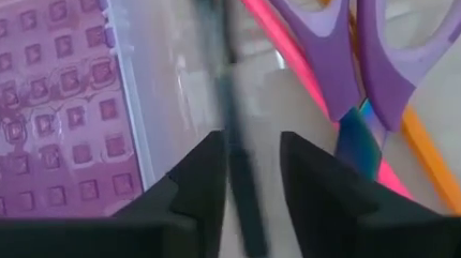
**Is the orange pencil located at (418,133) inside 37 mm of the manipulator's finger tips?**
No.

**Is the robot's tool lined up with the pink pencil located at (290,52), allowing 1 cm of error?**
No.

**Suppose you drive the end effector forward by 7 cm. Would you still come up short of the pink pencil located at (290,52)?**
No.

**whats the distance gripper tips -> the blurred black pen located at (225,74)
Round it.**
0.04 m.

